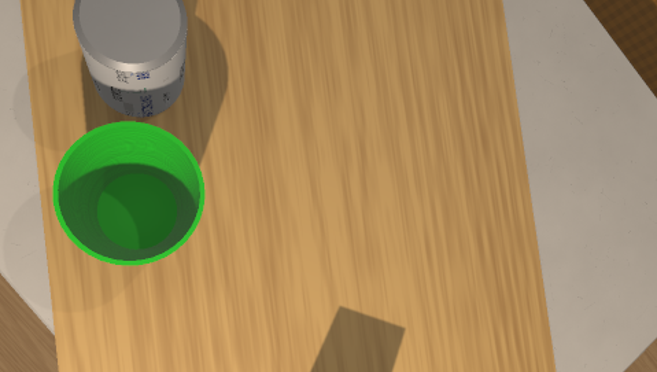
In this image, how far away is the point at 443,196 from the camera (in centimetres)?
61.7

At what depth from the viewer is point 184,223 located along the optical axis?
516 mm

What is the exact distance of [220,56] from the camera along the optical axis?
59.7 centimetres

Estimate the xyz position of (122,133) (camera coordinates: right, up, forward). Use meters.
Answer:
(-0.129, 0.032, 0.487)

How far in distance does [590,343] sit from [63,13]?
0.495 metres

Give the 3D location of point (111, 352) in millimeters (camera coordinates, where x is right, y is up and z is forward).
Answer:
(-156, -120, 549)

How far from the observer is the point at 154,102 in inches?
21.27

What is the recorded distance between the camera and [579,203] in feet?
2.107

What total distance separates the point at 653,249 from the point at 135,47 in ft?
1.525

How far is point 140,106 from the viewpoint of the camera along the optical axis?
54.2 cm

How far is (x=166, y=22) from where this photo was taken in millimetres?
468

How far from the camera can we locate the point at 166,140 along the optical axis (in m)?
0.486

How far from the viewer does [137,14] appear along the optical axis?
1.527 feet

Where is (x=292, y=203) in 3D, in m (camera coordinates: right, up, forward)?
(-0.028, -0.014, 0.591)
